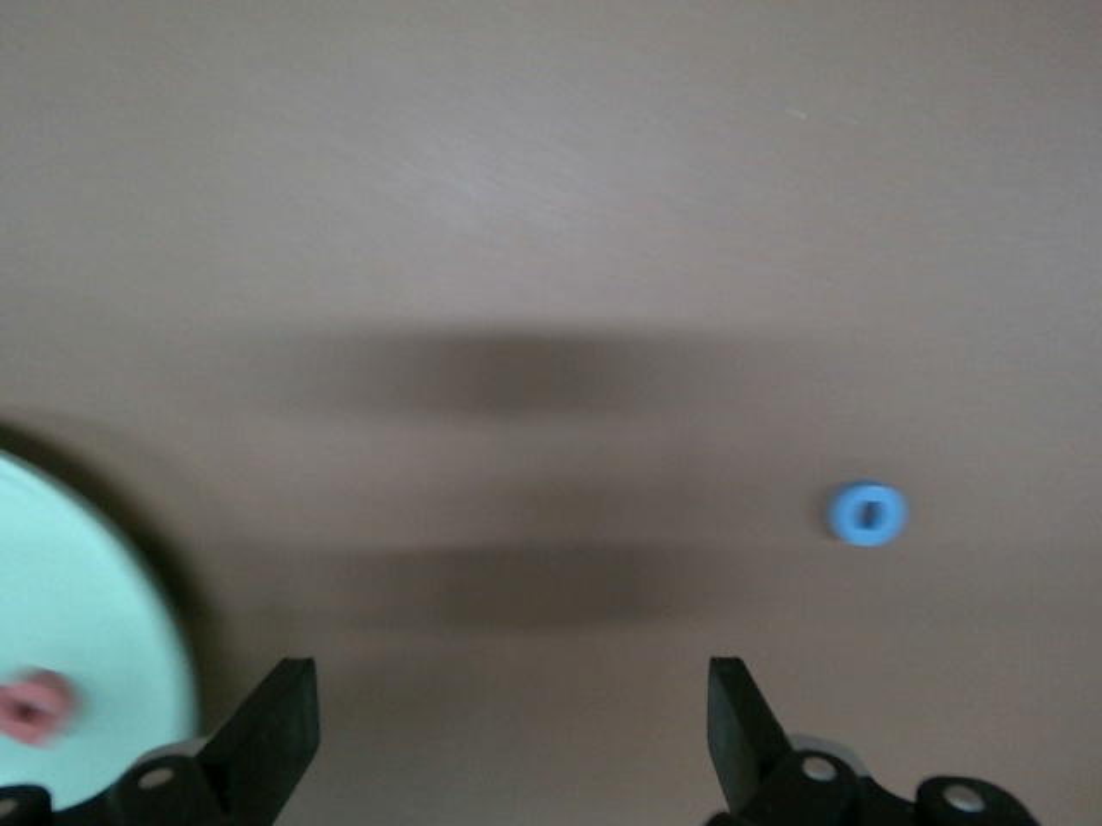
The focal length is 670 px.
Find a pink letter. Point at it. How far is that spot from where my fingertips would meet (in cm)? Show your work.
Where the fingertips would meet: pixel (514, 672), depth ≈ 16.4 cm
Pink letter: pixel (30, 706), depth ≈ 24.0 cm
Ahead = object depth − fingertip depth = 24.0 − 16.4 = 7.6 cm
Right of the fingertips ≈ -18.0 cm
Down from the fingertips ≈ 4.1 cm
Total distance = √(ahead² + right² + down²) = √(7.6² + (-18.0)² + 4.1²) = 20.0 cm
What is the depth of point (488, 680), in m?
0.260
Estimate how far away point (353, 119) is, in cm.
21.4
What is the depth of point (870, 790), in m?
0.103
